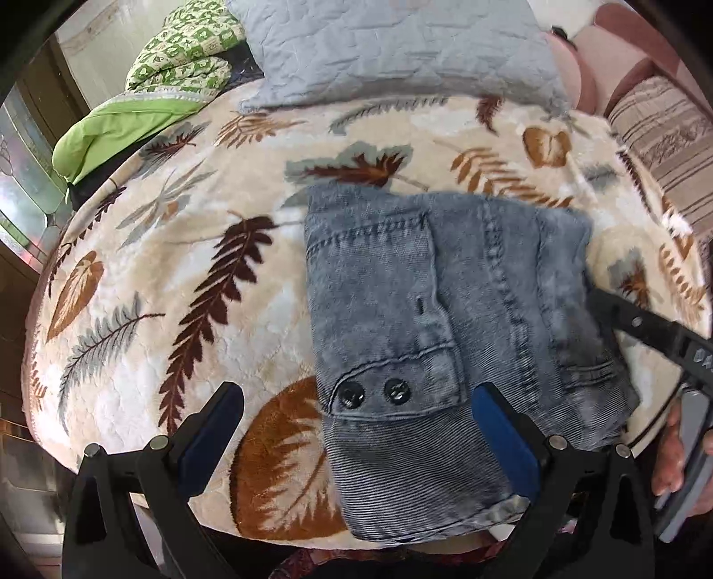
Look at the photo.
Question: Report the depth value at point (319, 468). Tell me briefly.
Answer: Close to 15.8 cm.

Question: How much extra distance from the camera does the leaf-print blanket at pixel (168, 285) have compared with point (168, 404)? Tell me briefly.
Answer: Around 4.4 cm, I think.

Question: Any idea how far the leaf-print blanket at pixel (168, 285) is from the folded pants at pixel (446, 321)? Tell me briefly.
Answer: roughly 24.1 cm

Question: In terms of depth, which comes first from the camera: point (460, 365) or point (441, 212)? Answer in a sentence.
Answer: The nearer one is point (460, 365).

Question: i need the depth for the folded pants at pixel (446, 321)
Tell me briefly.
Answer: Depth: 15.0 cm.

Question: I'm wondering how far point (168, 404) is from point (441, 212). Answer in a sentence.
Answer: I'd say 24.9 cm.

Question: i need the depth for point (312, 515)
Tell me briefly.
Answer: 14.7 cm from the camera.

